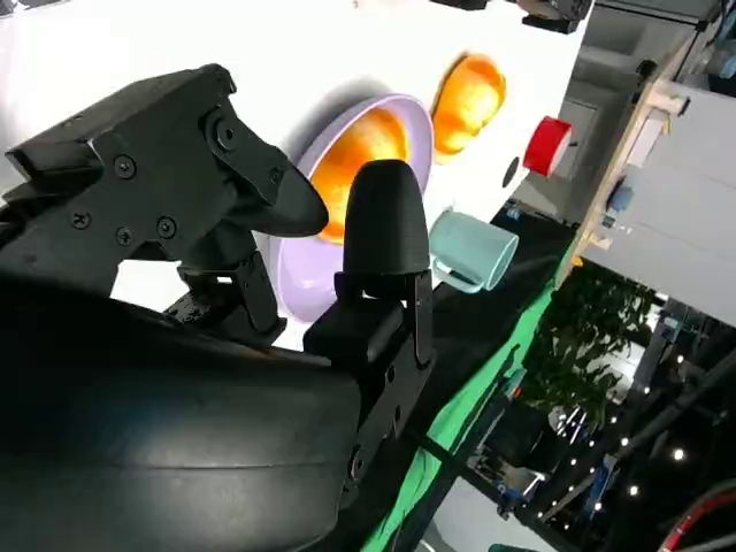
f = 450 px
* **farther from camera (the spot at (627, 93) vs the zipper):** zipper not found
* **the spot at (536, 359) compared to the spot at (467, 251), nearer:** the spot at (467, 251)
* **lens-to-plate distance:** 0.37 metres
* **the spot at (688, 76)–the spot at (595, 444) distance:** 3.70 metres
